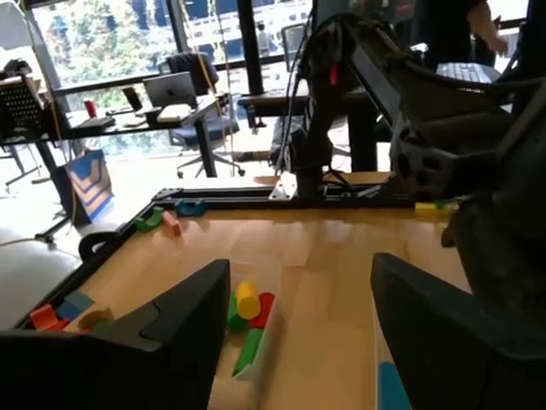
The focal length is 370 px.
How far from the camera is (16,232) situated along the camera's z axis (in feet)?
9.76

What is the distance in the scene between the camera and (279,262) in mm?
613

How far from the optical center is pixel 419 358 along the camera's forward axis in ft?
0.26

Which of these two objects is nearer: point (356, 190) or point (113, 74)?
point (356, 190)

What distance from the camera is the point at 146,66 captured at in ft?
11.14

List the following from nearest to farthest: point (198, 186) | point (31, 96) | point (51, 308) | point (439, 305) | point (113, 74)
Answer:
point (439, 305)
point (51, 308)
point (198, 186)
point (31, 96)
point (113, 74)

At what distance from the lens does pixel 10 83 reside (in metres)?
2.13

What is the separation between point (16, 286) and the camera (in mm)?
2268

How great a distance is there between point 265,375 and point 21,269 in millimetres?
2686

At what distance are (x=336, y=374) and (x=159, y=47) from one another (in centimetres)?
350.8

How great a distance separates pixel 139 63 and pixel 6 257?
202.0 centimetres

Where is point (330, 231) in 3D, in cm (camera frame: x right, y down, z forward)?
(10.4, 4.9, 67.6)

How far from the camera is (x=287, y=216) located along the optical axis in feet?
2.45

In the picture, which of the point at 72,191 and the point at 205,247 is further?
the point at 72,191

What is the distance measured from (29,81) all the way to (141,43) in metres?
1.44

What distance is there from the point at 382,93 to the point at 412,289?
10.18 inches

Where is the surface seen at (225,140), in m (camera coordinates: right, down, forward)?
(-0.410, -0.554, 3.164)

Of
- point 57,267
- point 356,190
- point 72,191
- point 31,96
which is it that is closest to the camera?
point 356,190

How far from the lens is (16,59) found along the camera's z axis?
7.066ft

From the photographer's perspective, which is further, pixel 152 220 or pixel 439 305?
pixel 152 220

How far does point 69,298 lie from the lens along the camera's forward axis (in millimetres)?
577

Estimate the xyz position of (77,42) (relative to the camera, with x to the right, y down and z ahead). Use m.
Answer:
(-1.828, -1.519, 3.349)

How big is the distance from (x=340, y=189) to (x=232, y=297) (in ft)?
1.24
